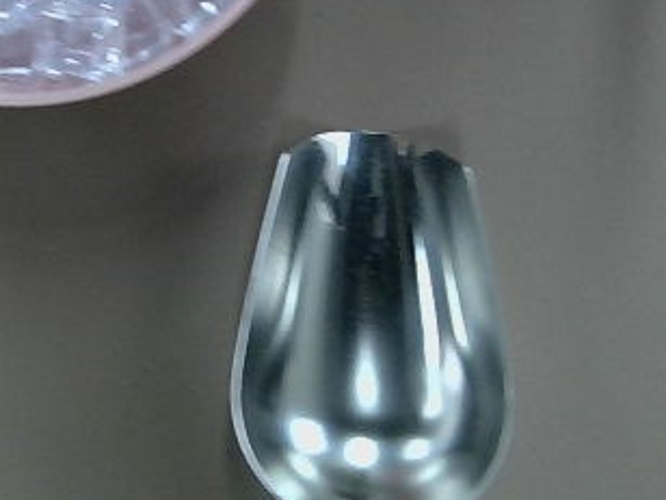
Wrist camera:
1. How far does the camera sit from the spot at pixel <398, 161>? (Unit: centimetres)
38.3 cm
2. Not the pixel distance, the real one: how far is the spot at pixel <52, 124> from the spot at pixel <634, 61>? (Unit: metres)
0.227 m
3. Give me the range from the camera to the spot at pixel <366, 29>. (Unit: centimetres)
39.2 cm
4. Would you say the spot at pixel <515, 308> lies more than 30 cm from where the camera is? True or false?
true
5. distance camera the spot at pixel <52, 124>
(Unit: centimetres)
38.5 cm
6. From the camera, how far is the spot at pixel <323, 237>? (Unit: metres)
0.370 m
